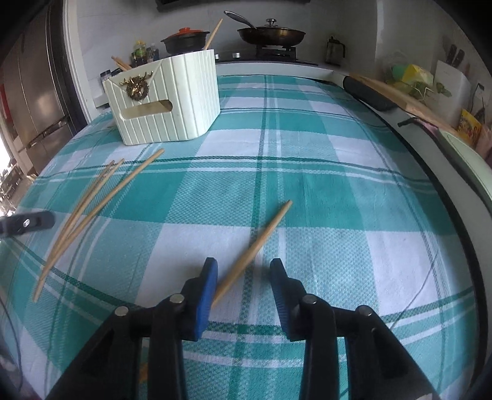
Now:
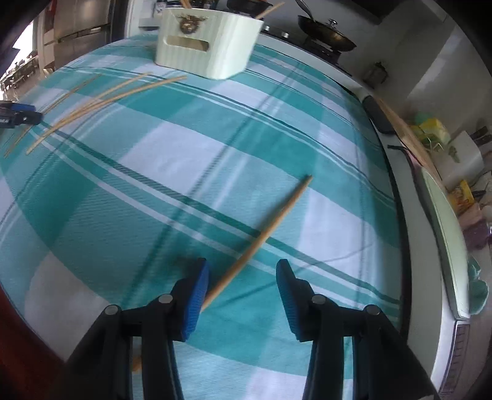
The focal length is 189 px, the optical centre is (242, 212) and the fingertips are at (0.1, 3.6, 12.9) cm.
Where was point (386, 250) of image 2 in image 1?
[449, 245]
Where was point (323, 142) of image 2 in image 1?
[345, 159]
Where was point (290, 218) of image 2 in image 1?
[361, 285]
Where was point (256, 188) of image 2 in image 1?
[313, 270]
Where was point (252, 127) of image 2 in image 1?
[268, 185]
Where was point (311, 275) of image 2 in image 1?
[400, 331]
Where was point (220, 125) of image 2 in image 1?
[230, 200]
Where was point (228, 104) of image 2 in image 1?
[226, 165]
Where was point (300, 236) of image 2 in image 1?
[378, 298]
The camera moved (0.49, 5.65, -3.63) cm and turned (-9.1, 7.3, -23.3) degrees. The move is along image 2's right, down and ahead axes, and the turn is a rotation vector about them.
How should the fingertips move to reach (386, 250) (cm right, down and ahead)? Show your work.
Match in image 1: (449, 245)
Lens distortion: too large to triangulate
Depth ≈ 18.7 cm
Right of the camera ≈ 18.6 cm
Down from the camera ≈ 4.9 cm
Offset = (right, down, depth) - fingertips = (18.6, 4.9, 18.7) - (0.1, 3.6, 12.9) = (18.5, 1.3, 5.8) cm
Between the fingers? no
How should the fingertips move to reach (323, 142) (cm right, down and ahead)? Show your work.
Match in image 1: (345, 159)
Lens distortion: too large to triangulate
Depth ≈ 24.9 cm
Right of the camera ≈ 12.1 cm
Down from the camera ≈ -10.4 cm
Offset = (right, down, depth) - fingertips = (12.1, -10.4, 24.9) - (0.1, 3.6, 12.9) = (12.0, -14.0, 12.0) cm
Between the fingers? no
